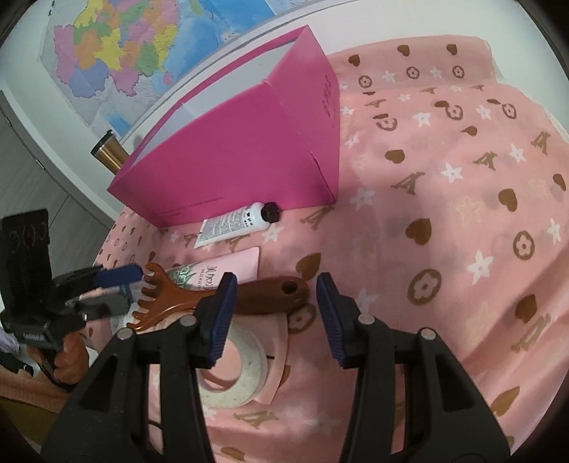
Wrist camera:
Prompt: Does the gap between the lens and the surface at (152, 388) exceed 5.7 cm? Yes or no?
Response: yes

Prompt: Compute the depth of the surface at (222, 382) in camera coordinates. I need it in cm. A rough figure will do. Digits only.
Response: 11

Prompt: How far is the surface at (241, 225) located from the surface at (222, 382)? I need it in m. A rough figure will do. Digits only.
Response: 0.12

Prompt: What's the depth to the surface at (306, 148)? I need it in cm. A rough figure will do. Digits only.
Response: 12

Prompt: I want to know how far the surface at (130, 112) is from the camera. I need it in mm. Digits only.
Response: 457

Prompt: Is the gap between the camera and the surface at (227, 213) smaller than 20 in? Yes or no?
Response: yes

